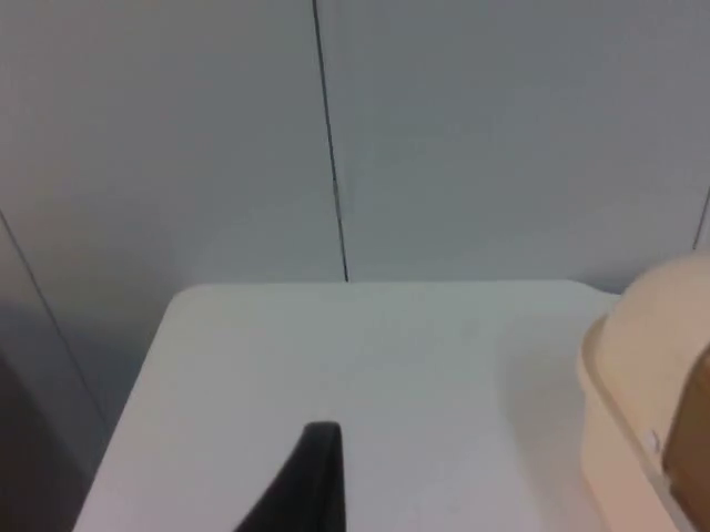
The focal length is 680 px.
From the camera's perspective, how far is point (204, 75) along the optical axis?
66.9cm

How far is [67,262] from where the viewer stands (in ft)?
2.723

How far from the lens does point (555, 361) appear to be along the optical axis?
69.5 centimetres

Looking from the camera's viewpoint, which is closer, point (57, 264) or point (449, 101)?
point (449, 101)

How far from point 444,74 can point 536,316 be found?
0.279 m

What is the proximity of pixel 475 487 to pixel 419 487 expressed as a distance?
47 millimetres

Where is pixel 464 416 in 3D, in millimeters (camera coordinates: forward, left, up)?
(646, -99, -131)

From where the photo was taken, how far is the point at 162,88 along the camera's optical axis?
0.679m

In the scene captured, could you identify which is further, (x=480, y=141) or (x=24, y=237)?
(x=24, y=237)

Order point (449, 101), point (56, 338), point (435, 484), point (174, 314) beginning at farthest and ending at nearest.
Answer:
point (56, 338)
point (174, 314)
point (449, 101)
point (435, 484)

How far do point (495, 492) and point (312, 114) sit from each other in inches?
15.70

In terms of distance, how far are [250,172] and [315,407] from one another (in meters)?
0.262

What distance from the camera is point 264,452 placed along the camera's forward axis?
626 millimetres

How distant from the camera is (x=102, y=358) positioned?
3.074 ft

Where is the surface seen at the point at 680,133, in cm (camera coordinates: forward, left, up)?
(68.1, -31.8, 14.4)

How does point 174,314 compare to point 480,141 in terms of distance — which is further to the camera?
point 174,314

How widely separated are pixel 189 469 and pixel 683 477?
407 millimetres

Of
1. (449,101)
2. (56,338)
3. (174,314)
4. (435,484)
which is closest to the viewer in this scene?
(435,484)

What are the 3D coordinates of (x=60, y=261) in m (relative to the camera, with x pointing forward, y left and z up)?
(0.829, 0.362, 0.021)

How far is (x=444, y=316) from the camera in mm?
760

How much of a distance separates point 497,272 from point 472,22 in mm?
298

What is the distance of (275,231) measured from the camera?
2.575 feet

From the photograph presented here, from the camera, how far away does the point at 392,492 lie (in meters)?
0.585
